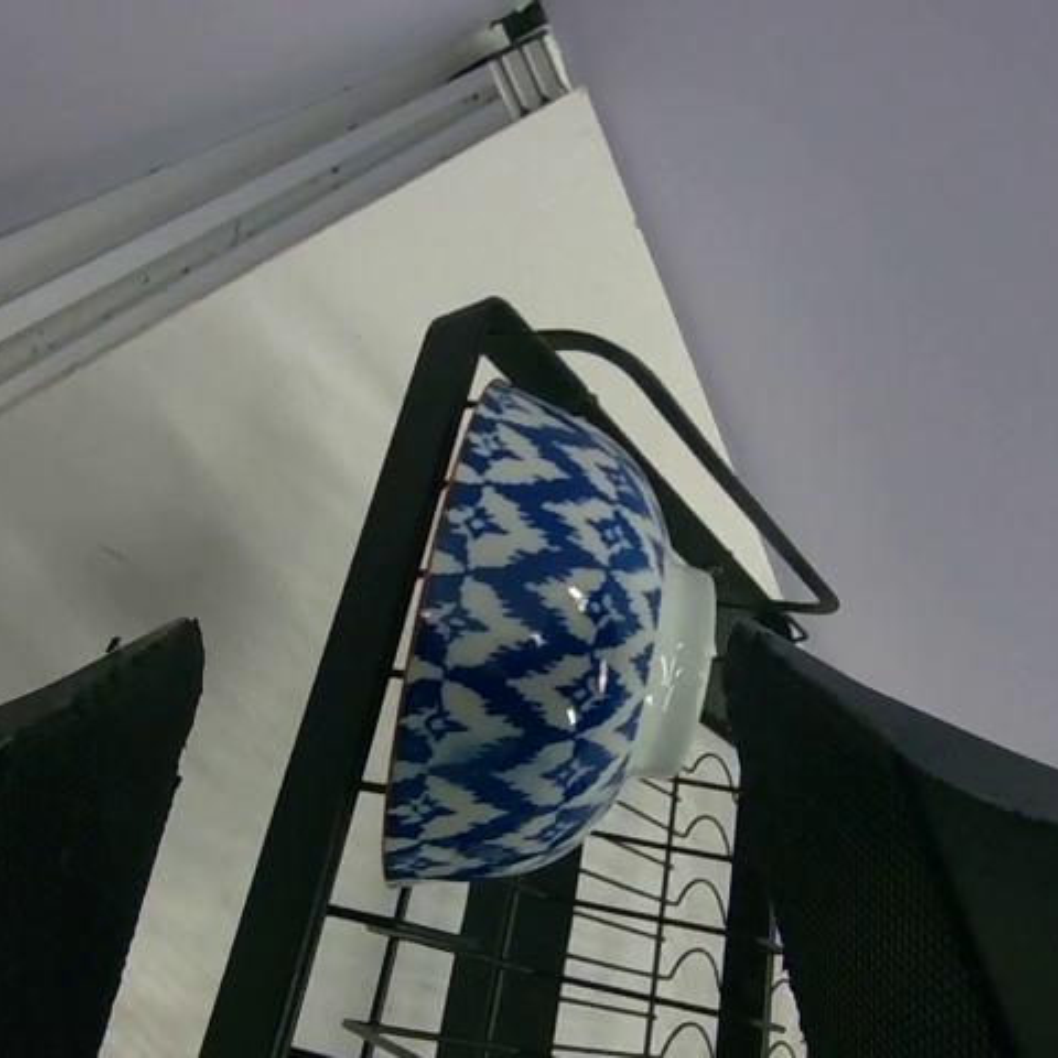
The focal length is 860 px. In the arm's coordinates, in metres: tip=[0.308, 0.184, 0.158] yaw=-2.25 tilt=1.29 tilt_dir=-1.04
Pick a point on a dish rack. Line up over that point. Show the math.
Dish rack: pixel (327, 728)
Going straight down, the gripper lands at: (451, 677)
Gap right in the picture ≈ -0.001 m
Gap up in the picture ≈ -0.007 m
Picture right, in the arm's axes = (cos(yaw), sin(yaw)) = (cos(-2.25), sin(-2.25)) = (-0.628, -0.778)
Picture up, in the arm's axes = (-sin(yaw), cos(yaw)) = (0.778, -0.628)
Move = gap right * picture right + gap up * picture up = -0.001 * (-0.628, -0.778) + (-0.007) * (0.778, -0.628) = (-0.005, 0.005) m
Target = tip + move = (0.308, 0.184) + (-0.005, 0.005) = (0.303, 0.189) m
Distance to move = sqrt((-0.005)^2 + 0.005^2) = 0.007 m
Lined up already (within 0.02 m)? 0.007 < 0.02, so yes
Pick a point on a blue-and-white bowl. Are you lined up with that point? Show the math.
Blue-and-white bowl: pixel (530, 640)
Going straight down, the gripper lands at: (451, 677)
Gap right in the picture ≈ 0.008 m
Gap up in the picture ≈ 0.006 m
Picture right, in the arm's axes = (cos(yaw), sin(yaw)) = (cos(-2.25), sin(-2.25)) = (-0.628, -0.778)
Picture up, in the arm's axes = (-sin(yaw), cos(yaw)) = (0.778, -0.628)
Move = gap right * picture right + gap up * picture up = 0.008 * (-0.628, -0.778) + 0.006 * (0.778, -0.628) = (0.000, -0.010) m
Target = tip + move = (0.308, 0.184) + (0.000, -0.010) = (0.308, 0.174) m
Distance to move = sqrt(0.000^2 + (-0.010)^2) = 0.010 m
Lined up (within 0.02 m)? 0.010 < 0.02, so yes
